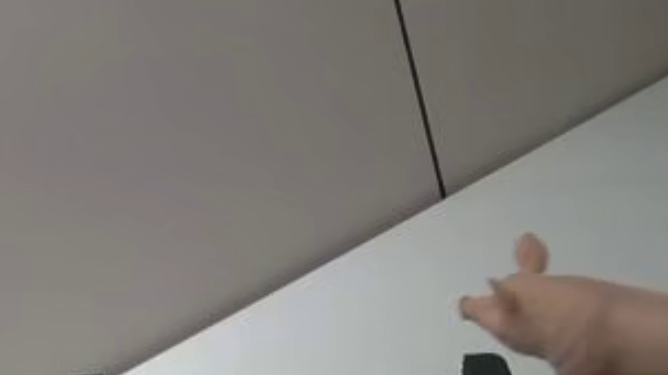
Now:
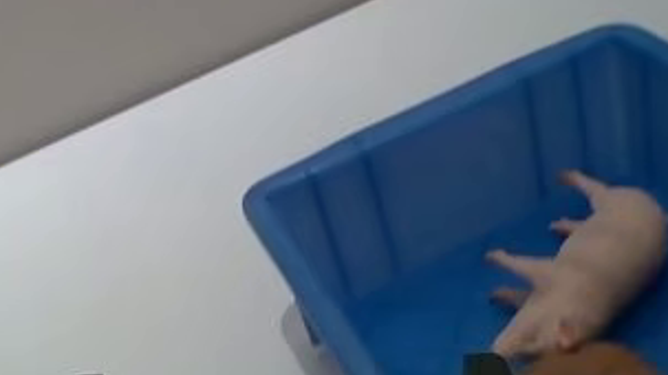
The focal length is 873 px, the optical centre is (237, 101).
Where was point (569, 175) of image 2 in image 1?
out of view
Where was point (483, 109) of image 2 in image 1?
out of view
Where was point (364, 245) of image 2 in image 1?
out of view
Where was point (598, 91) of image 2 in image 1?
out of view
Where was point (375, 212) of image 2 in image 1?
out of view
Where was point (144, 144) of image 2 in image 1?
out of view
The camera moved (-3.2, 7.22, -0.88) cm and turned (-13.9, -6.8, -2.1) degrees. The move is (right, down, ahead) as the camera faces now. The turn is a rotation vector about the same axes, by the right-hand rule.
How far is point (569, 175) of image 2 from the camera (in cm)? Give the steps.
In image 1: out of view, so can't triangulate
Estimated depth: about 34.6 cm
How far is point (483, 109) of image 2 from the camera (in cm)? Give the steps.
In image 1: out of view, so can't triangulate
Estimated depth: about 34.1 cm
